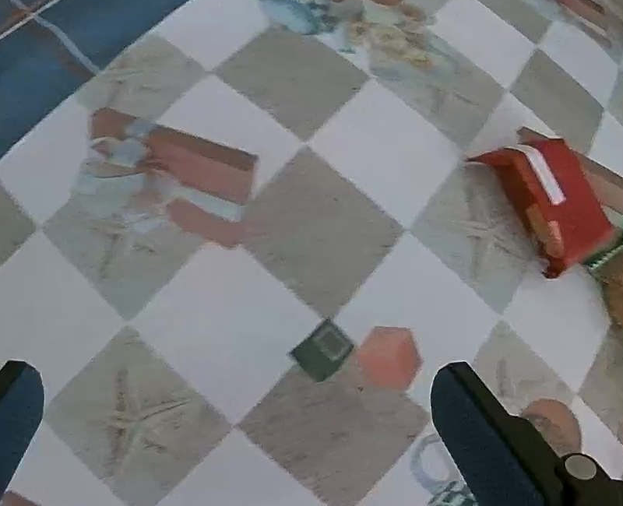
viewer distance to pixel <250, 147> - 23cm.
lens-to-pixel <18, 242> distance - 20cm.
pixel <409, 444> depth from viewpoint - 20cm.
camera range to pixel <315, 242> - 22cm.
